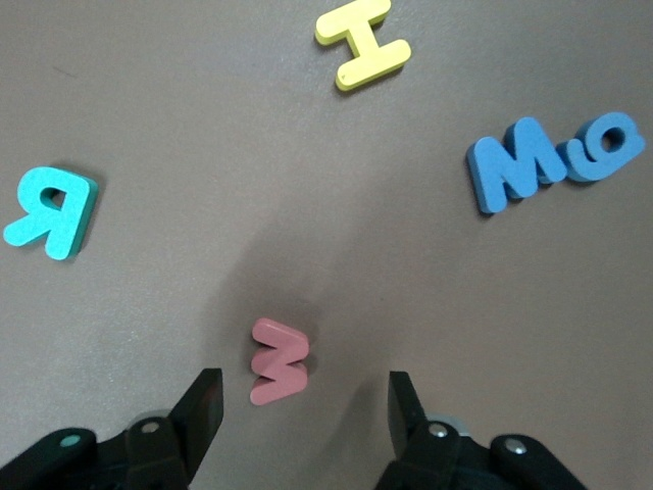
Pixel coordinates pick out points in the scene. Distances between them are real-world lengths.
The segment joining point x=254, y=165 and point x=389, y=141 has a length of 5.8 centimeters.
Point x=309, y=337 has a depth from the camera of 17.4 centimeters.
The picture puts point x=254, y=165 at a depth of 16.5 centimeters.
